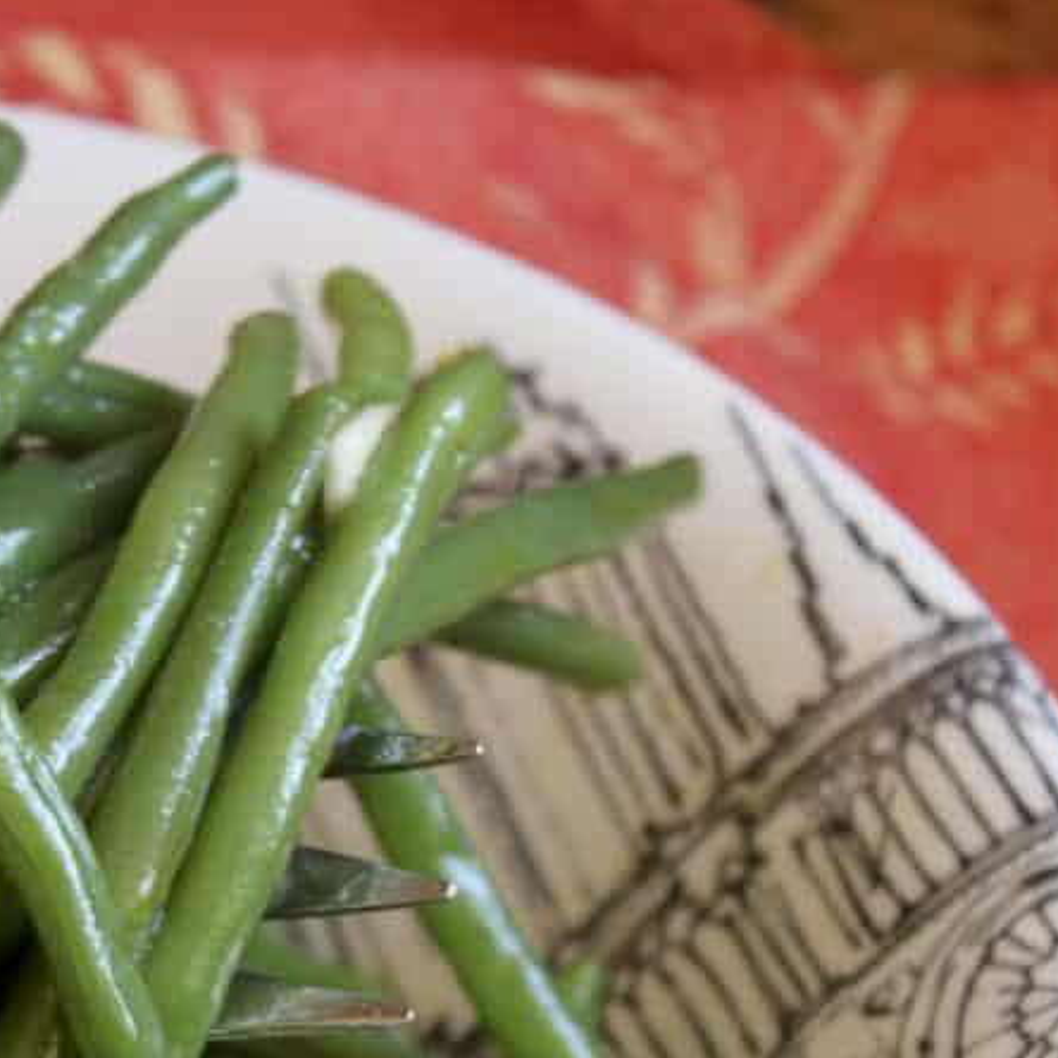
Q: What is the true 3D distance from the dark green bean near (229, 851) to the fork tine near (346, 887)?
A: About 17 mm, straight-line.
